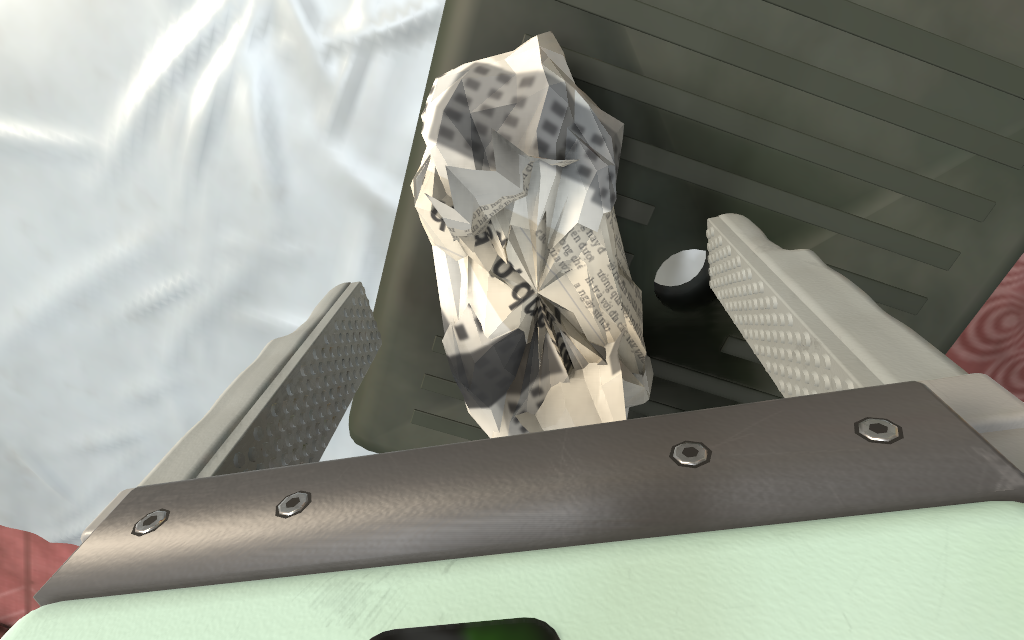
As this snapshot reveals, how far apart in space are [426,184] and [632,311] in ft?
0.263

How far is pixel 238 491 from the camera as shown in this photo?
0.258ft

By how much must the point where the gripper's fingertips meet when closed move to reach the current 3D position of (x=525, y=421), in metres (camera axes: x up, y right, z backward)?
(-0.046, -0.002, -0.010)

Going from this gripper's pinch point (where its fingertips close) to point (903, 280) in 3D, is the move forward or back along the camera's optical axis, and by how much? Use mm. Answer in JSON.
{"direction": "forward", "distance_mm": 35}

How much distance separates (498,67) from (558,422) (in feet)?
0.364

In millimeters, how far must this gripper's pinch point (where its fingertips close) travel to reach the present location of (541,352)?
24

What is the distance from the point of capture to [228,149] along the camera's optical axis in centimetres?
44.9

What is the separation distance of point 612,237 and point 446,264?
54 millimetres

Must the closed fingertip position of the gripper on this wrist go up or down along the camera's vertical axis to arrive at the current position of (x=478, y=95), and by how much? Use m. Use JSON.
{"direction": "up", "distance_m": 0.051}

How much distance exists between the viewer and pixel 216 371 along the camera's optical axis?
54.3cm

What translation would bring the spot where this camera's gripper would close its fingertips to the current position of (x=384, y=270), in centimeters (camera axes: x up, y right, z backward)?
(0.9, -6.0, -5.2)

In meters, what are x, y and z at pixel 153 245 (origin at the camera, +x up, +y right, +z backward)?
(0.064, -0.307, -0.487)

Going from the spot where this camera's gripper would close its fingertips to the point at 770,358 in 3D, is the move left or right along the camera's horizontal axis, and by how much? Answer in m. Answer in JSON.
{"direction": "right", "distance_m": 0.053}

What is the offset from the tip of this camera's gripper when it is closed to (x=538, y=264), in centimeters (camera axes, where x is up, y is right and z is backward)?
(0.6, 0.1, 1.0)

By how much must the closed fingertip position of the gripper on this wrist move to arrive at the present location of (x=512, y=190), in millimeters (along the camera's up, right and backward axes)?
(24, -7, 28)

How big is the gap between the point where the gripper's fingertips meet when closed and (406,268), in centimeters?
6.7

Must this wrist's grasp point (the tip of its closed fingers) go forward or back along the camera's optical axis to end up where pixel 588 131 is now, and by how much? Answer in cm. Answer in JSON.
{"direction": "back", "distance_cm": 2.1}

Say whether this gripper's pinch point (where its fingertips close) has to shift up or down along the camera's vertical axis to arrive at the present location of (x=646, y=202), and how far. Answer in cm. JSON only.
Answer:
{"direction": "up", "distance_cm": 3.2}

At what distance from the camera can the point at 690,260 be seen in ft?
1.544

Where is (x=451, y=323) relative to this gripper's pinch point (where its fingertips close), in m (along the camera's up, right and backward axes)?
(-0.013, -0.027, -0.004)
